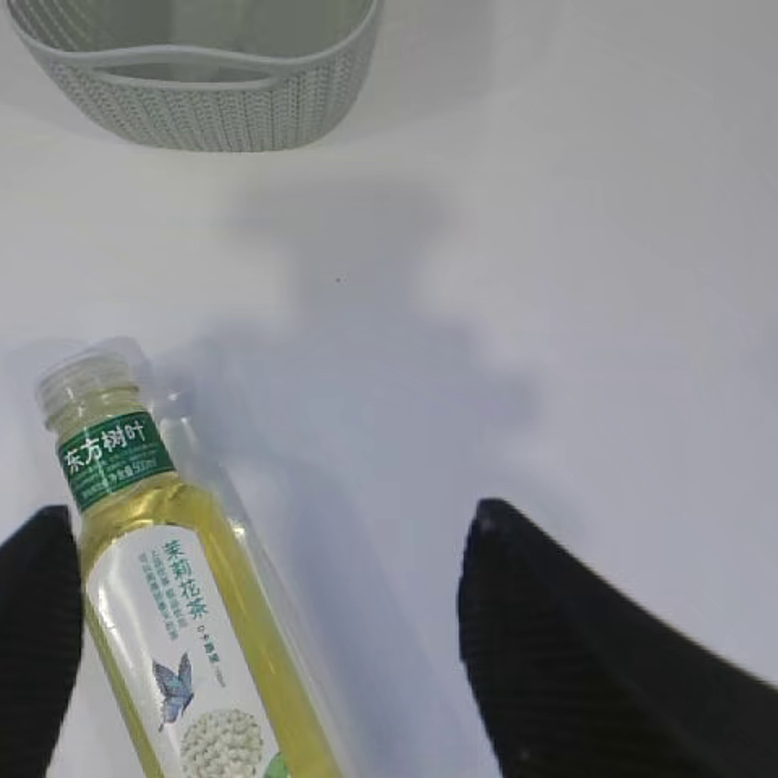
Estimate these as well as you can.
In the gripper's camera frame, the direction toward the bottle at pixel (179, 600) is down.
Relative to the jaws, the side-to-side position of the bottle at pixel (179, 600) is 2.8 centimeters left.
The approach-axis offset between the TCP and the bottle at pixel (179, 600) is 11.9 centimeters.
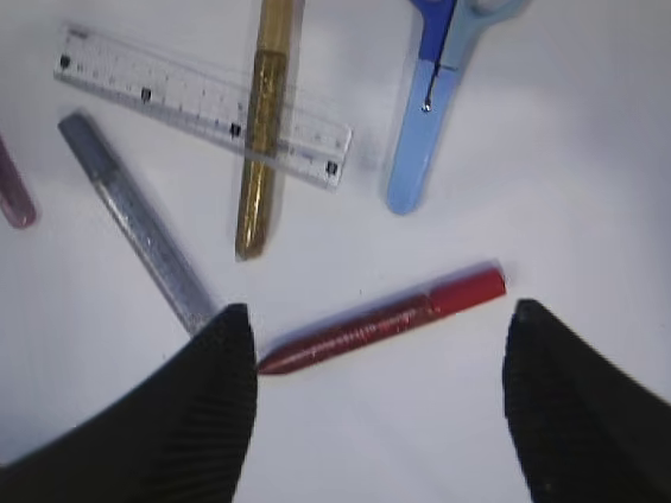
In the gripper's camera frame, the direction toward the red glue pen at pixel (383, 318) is down.
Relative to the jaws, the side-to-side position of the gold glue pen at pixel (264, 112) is 4.8 centimeters left.
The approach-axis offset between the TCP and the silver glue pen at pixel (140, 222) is 16.0 centimeters.
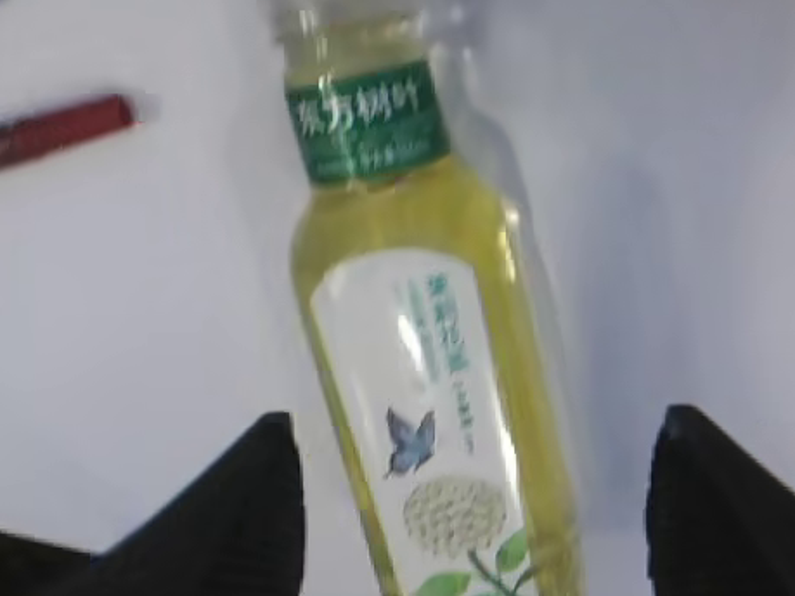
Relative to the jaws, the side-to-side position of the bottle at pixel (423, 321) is 1.1 centimeters left.
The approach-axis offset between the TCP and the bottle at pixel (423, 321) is 9.1 centimeters.
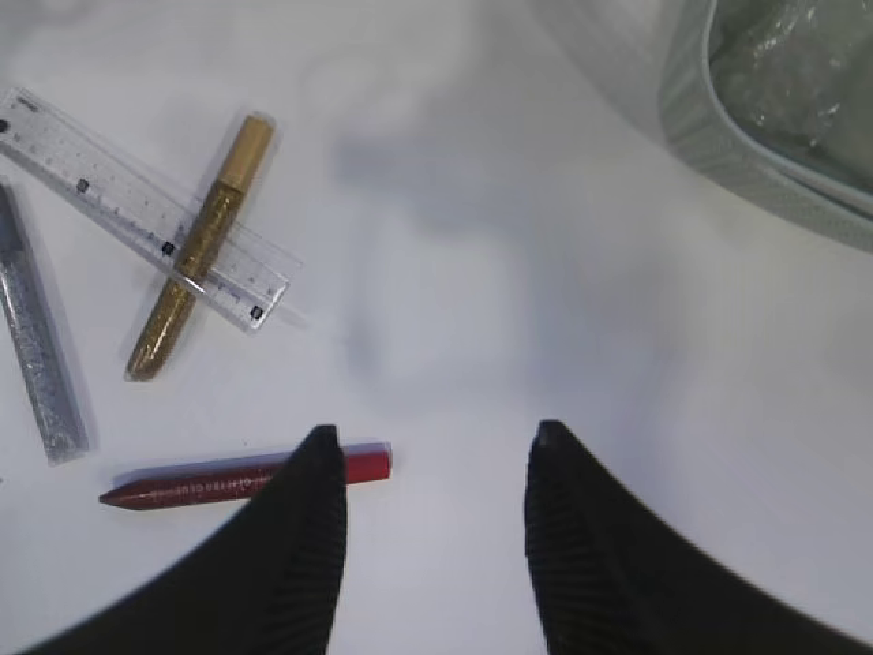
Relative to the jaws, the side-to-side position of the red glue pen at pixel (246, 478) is 8.2 centimeters left.
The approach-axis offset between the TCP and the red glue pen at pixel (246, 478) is 14.6 centimeters.
